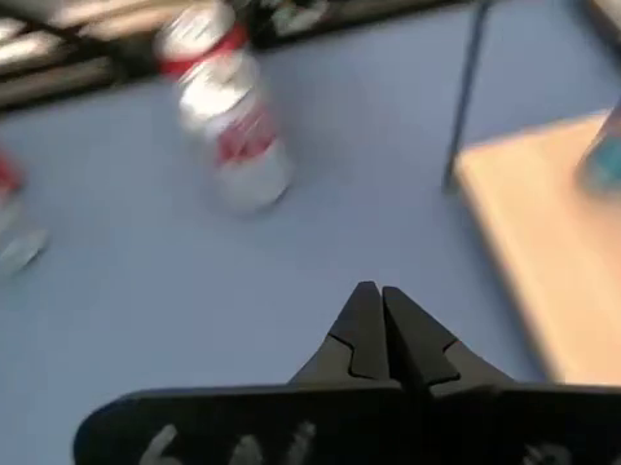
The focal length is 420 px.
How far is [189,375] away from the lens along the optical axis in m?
0.334

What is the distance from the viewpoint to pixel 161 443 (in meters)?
0.038

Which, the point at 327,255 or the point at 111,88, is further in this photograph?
the point at 111,88

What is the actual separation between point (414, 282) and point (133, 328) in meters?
0.237

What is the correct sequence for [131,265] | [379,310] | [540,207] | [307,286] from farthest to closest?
[131,265] > [307,286] > [540,207] > [379,310]

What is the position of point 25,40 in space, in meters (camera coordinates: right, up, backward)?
(-0.360, 0.243, -0.556)

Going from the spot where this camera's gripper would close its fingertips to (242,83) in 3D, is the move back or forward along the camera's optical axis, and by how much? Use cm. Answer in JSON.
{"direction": "forward", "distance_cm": 19.1}

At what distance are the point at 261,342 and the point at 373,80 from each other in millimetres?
295

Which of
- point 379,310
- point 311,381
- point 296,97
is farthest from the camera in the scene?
point 296,97

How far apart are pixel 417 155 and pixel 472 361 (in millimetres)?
351

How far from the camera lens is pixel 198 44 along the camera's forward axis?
320mm

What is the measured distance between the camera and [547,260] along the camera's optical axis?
0.283m

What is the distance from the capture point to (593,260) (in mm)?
277

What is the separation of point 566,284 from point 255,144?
0.244 metres

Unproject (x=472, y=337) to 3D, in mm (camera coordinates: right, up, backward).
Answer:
(124, -81, -311)

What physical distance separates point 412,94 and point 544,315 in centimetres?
26.2

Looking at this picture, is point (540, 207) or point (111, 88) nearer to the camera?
point (540, 207)

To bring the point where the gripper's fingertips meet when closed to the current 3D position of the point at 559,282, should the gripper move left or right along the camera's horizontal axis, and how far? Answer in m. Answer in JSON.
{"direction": "right", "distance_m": 0.152}

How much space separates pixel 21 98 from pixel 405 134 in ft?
1.440

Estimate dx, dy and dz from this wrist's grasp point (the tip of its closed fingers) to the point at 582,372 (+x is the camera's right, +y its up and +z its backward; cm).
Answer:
(15.2, -6.9, -14.0)

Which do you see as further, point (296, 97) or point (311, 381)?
point (296, 97)

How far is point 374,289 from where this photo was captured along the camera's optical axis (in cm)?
9.9

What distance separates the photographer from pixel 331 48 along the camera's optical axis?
0.480 m

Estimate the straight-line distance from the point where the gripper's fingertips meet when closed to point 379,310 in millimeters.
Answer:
22

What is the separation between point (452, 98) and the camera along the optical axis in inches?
16.57

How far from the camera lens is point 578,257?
28.0 cm

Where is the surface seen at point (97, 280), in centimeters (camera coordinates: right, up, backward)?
(-18.9, -4.3, -38.7)
